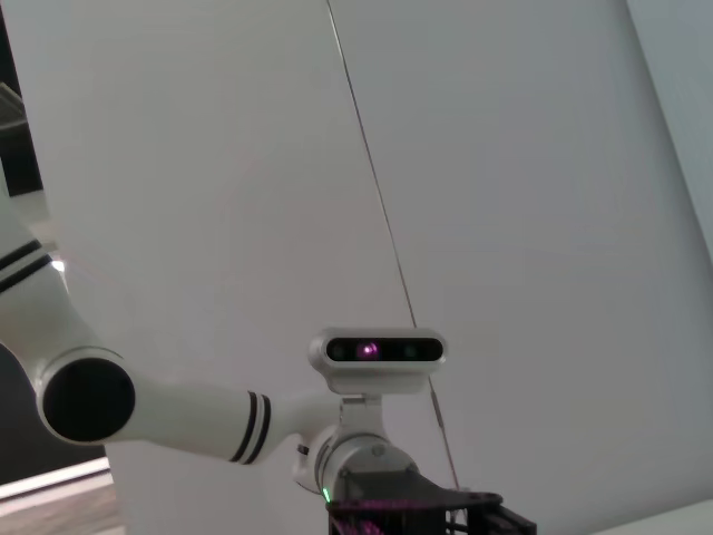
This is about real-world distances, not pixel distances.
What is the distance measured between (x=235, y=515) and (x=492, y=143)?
521 mm

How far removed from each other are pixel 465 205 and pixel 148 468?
46.7cm

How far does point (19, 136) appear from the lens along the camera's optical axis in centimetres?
327.5

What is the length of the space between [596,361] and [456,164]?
0.943 ft

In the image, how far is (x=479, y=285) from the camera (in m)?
0.798

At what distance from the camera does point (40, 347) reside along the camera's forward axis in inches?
17.49

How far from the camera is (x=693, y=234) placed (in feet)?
2.695

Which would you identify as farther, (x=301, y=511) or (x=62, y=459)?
(x=62, y=459)

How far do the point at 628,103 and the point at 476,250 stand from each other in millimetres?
262

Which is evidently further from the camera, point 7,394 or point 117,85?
point 7,394

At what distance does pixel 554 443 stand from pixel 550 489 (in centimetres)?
5.3

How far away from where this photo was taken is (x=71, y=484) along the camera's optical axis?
3.704m

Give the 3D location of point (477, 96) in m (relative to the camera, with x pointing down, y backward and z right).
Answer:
(-0.209, -0.814, 0.136)

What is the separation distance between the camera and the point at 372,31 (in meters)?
0.809

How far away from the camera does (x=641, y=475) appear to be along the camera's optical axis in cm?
79.9

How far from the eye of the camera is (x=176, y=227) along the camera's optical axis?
0.773m

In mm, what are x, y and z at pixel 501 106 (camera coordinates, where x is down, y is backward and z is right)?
(-197, -816, 166)

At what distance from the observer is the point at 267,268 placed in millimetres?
778

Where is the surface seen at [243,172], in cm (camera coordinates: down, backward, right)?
(-11.4, -78.4, -14.0)

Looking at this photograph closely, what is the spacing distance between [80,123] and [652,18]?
2.187 ft

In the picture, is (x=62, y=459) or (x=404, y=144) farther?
(x=62, y=459)
